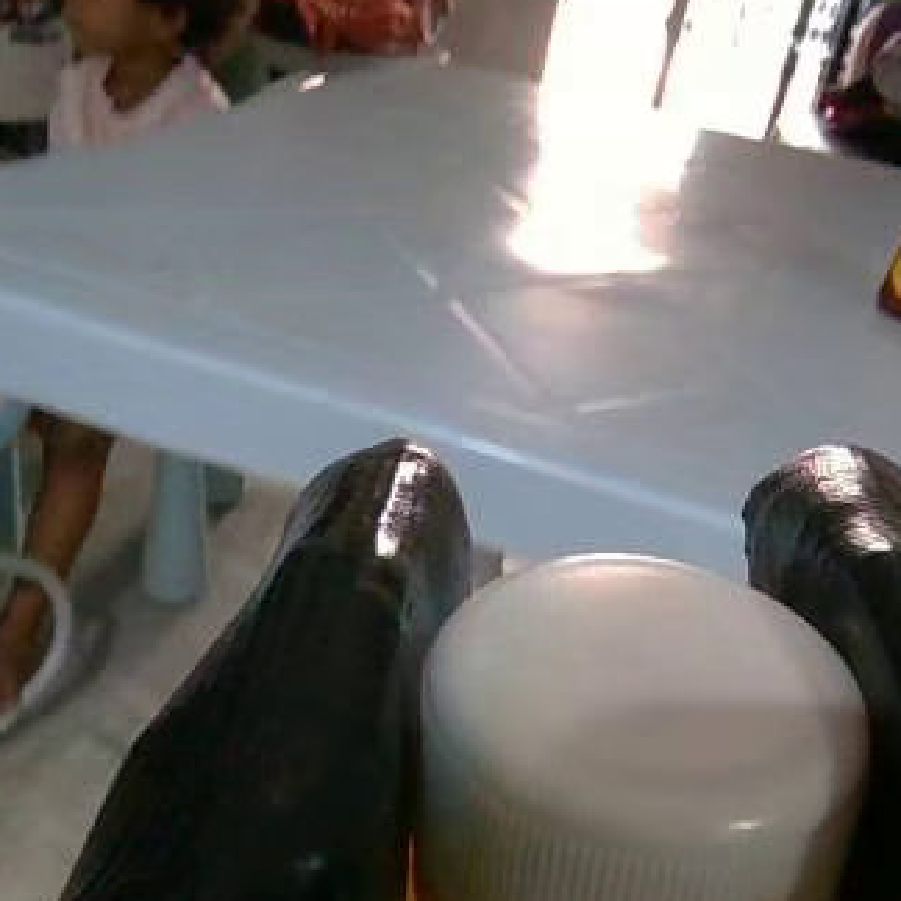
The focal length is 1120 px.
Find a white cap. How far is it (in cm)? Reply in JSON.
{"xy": [646, 741], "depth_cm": 6.6}
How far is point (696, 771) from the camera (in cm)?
6.4
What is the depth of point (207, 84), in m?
1.283
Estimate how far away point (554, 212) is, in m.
0.657
